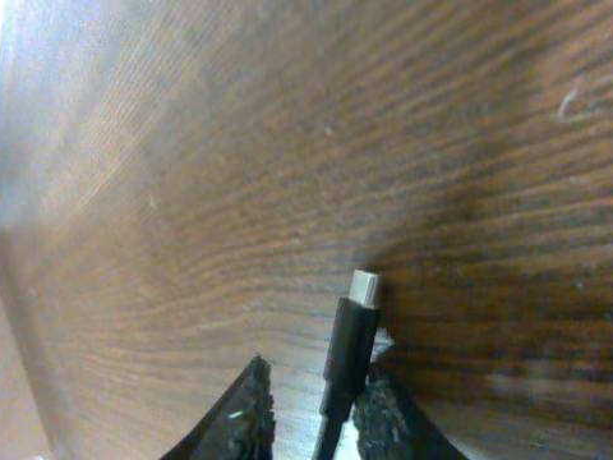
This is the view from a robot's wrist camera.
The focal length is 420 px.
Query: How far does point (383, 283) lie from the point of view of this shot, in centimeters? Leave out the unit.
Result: 9.2
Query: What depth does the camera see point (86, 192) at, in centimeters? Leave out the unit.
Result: 24.0
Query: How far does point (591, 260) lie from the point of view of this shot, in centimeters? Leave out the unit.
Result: 6.1
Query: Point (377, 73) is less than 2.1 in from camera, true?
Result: Nope.
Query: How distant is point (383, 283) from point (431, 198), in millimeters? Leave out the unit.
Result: 23
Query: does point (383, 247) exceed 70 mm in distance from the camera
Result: Yep.
